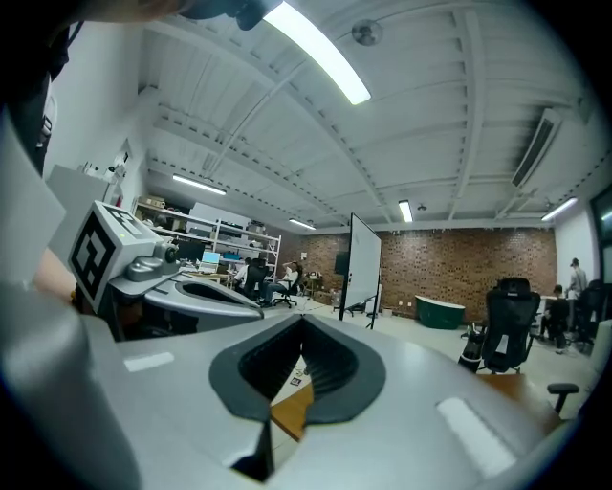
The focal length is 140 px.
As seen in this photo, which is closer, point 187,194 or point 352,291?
point 352,291

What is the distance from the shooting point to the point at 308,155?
217.2 cm

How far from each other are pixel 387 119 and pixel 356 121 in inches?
14.96

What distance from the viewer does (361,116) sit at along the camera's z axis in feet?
4.282

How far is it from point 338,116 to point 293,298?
4.771 metres

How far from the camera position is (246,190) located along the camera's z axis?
3.686 metres

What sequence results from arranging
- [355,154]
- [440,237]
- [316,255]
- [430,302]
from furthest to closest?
[316,255]
[440,237]
[430,302]
[355,154]

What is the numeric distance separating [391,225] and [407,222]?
0.494 metres

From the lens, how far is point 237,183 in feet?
10.801

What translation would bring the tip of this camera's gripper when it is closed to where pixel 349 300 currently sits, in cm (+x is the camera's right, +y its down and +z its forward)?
(41.6, 47.6, 115.6)

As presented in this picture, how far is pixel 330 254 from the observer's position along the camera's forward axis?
500.1 cm

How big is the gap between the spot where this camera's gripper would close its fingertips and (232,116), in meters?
2.361

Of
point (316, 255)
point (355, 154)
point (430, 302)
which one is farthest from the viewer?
point (316, 255)

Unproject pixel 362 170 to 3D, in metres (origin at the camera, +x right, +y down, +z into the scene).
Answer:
(0.995, -1.266, 2.256)

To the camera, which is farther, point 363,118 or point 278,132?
point 278,132

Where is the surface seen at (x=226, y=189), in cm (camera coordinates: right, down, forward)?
(-214.7, -149.1, 351.0)

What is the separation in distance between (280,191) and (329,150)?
186.3 cm

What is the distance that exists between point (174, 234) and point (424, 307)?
5.998 metres

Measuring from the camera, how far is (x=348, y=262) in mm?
1242

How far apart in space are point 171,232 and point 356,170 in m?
3.891

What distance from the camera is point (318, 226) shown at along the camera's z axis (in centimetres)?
543.7

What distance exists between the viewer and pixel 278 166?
2.521 m

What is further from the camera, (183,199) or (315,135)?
(183,199)

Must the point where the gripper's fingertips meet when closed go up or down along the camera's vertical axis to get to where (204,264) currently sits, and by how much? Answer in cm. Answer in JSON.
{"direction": "down", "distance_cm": 35.4}

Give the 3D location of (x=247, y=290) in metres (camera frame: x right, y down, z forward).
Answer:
(-1.157, 0.926, 2.698)

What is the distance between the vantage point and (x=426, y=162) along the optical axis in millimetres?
1715

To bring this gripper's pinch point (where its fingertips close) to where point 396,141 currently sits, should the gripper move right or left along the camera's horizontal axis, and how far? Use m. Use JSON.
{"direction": "right", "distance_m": 1.242}
